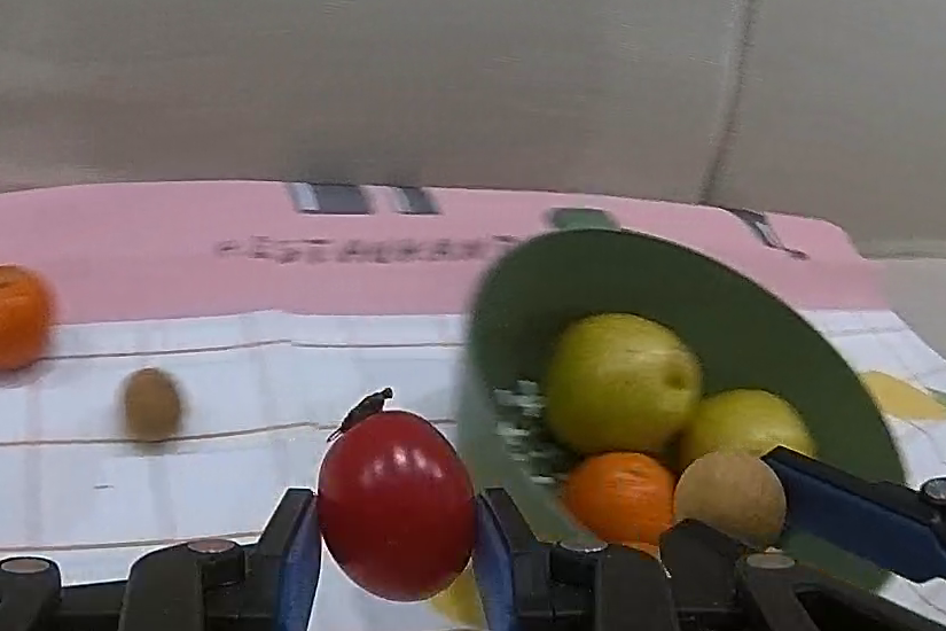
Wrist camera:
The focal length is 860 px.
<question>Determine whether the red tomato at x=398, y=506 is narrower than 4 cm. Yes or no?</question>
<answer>Yes</answer>
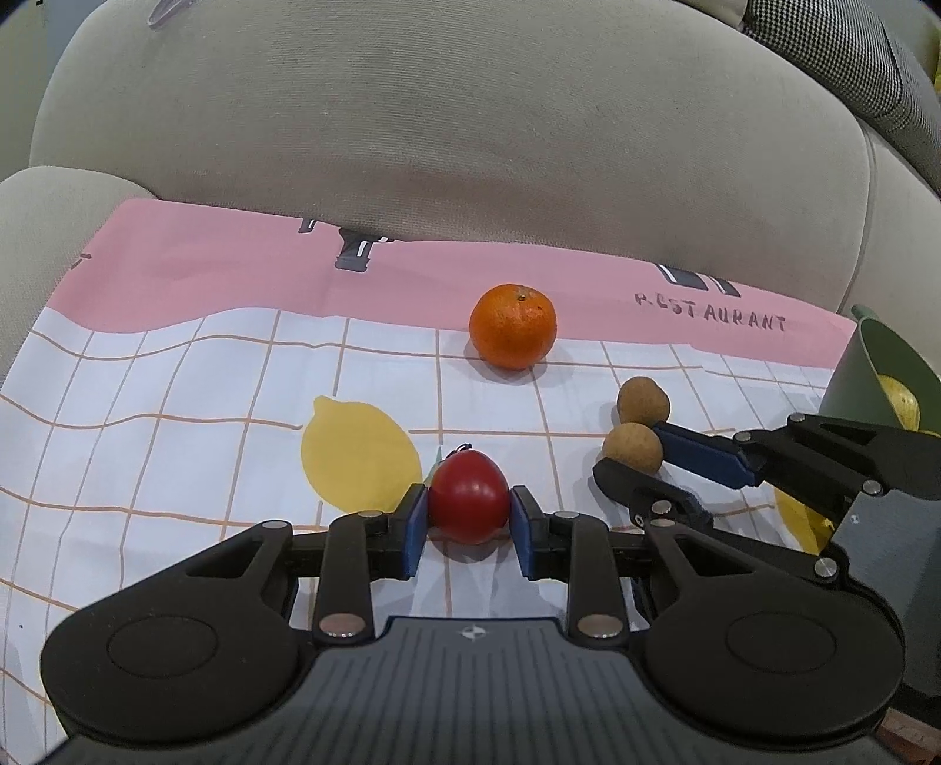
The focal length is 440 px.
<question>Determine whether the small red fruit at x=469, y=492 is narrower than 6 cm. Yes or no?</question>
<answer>Yes</answer>
